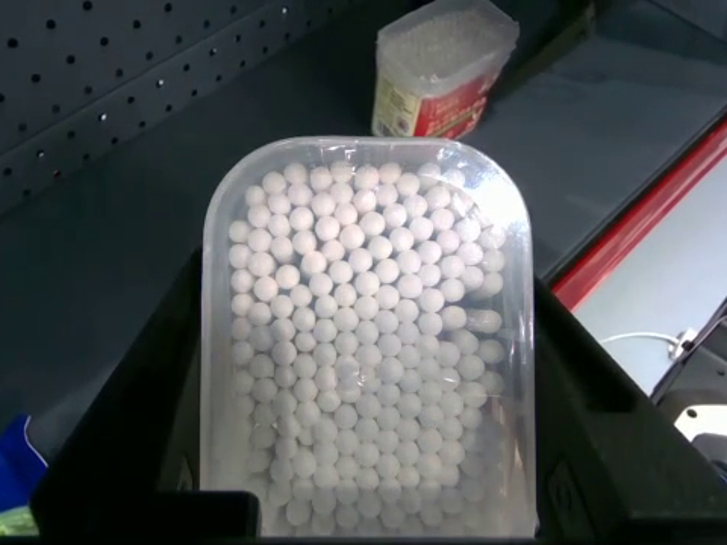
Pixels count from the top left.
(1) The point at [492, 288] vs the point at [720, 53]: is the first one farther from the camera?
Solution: No
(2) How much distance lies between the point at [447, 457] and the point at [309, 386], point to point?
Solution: Approximately 3.3cm
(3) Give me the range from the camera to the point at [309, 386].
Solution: Approximately 10.6cm
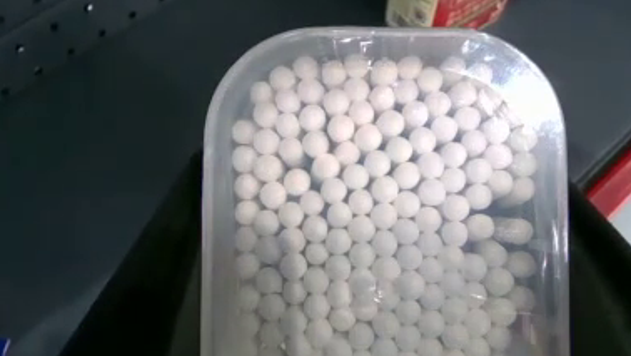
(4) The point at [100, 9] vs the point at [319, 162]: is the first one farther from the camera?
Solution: Yes
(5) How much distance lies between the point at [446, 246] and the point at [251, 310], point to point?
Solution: Approximately 3.8cm
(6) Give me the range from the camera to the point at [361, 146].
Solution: Approximately 10.4cm
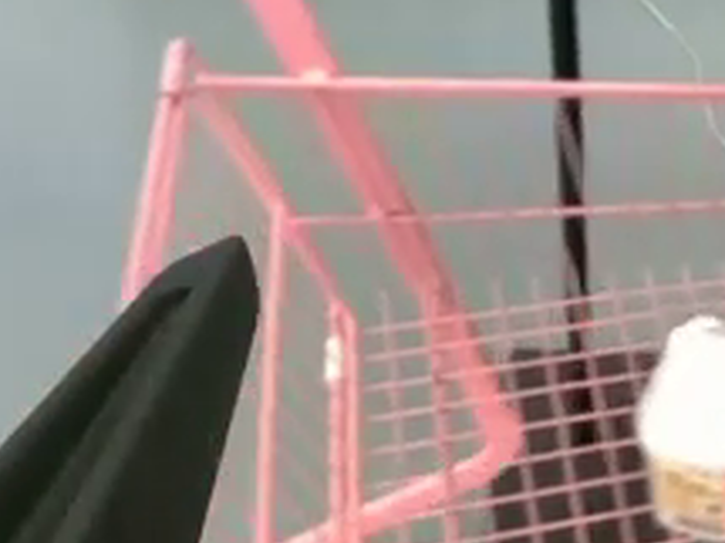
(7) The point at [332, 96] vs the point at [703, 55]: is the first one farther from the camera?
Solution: No
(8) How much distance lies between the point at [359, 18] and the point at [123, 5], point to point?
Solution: Approximately 40.4cm
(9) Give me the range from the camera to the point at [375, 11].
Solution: Approximately 204.1cm
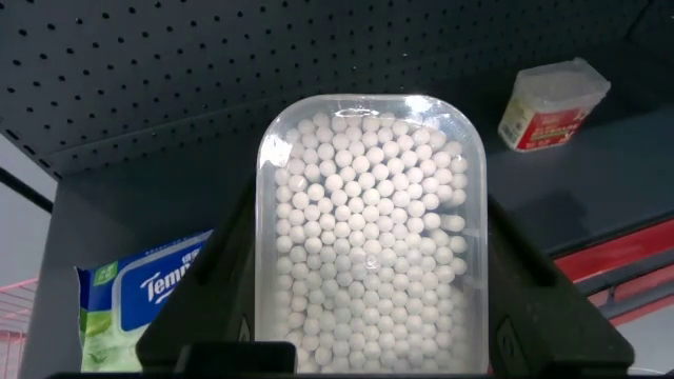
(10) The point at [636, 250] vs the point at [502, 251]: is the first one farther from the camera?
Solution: Yes
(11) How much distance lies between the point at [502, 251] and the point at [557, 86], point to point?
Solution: Approximately 38.2cm
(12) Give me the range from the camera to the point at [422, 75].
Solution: Approximately 50.9cm
